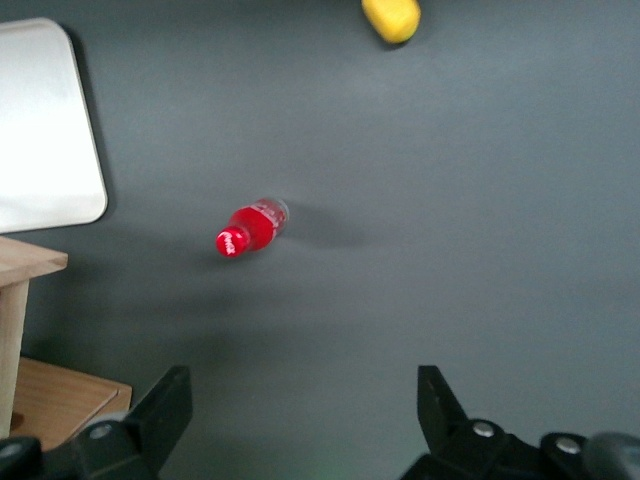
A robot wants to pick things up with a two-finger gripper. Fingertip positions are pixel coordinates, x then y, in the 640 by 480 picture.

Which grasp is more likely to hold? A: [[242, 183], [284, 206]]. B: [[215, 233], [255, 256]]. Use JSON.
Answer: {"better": "B", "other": "misses"}

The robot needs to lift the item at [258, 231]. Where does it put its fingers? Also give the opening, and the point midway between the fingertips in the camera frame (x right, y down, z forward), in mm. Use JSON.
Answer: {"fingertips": [[229, 211], [261, 253]], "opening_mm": 53, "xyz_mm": [-81, -8, 393]}

